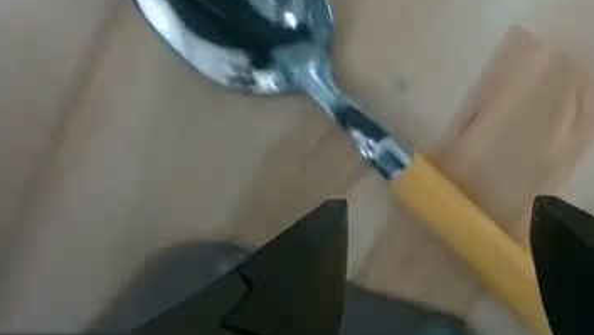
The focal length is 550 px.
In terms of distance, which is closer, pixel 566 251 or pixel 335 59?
pixel 566 251

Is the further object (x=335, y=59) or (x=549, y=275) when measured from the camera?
(x=335, y=59)

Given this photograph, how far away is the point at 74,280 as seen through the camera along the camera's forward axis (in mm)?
188

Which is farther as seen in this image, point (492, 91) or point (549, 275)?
point (492, 91)

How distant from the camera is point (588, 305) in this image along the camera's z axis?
77 mm

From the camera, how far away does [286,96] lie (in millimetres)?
162

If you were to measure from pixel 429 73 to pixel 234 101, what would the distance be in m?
0.058

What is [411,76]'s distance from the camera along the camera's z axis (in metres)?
0.158

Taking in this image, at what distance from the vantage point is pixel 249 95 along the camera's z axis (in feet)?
0.535

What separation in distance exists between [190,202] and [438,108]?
8.1 cm

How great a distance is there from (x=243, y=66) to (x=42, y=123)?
6.5 cm

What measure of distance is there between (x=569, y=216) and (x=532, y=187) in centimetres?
8.3

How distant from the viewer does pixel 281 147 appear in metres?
0.168

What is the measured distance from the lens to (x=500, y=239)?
0.167m

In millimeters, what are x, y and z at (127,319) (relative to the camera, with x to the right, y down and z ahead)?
(-53, 48, 188)

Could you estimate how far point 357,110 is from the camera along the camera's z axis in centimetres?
15.9

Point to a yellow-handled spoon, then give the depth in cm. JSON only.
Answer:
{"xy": [461, 223], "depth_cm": 16.4}

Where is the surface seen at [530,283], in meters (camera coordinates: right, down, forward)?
(0.076, 0.038, 0.172)
